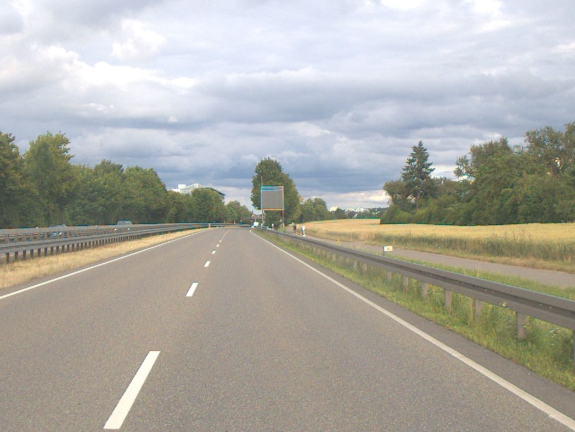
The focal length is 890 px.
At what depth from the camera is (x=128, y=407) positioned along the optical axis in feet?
23.8

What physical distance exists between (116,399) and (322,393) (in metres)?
1.84

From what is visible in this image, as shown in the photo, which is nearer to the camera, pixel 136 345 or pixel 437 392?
pixel 437 392

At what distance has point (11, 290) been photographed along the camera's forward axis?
62.5 ft

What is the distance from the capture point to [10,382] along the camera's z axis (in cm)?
834

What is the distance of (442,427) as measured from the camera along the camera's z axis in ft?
22.1

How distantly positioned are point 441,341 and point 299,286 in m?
10.1

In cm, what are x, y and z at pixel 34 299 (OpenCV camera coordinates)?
(-488, 154, 1697)

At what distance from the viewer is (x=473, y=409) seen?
7365 mm

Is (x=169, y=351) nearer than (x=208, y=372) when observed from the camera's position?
No

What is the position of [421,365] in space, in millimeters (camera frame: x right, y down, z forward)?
(1461, 1555, 9717)

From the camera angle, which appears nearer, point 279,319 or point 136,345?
point 136,345

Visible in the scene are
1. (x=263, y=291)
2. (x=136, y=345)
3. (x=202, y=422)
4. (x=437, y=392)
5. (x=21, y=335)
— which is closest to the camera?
(x=202, y=422)

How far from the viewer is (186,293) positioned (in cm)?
1913

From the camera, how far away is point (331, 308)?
1592 cm

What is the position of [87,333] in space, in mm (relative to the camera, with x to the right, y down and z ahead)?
(-2750, 1537, 12108)

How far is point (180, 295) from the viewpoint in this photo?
723 inches

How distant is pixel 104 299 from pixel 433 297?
6.45 m

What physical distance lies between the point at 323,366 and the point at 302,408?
86.4 inches

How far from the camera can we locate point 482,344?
11222 mm

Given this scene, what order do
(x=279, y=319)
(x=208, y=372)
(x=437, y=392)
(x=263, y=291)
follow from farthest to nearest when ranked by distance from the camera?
(x=263, y=291) > (x=279, y=319) > (x=208, y=372) > (x=437, y=392)

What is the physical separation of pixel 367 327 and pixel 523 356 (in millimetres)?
3208

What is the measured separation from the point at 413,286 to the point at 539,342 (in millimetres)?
8085
